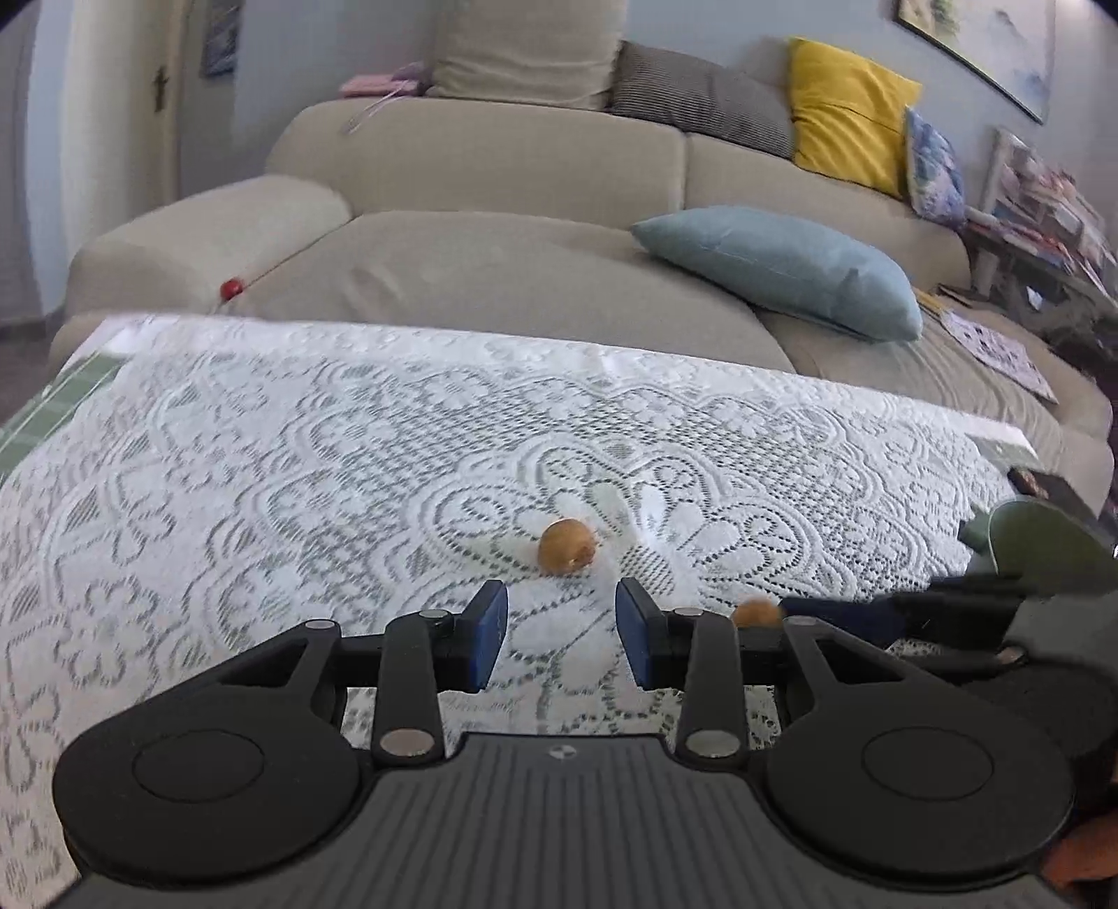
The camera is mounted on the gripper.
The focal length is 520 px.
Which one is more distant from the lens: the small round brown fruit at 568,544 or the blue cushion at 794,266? blue cushion
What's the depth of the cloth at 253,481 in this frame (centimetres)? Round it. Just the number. 27
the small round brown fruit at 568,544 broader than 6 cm Nope
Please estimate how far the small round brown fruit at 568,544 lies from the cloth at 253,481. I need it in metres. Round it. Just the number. 0.19
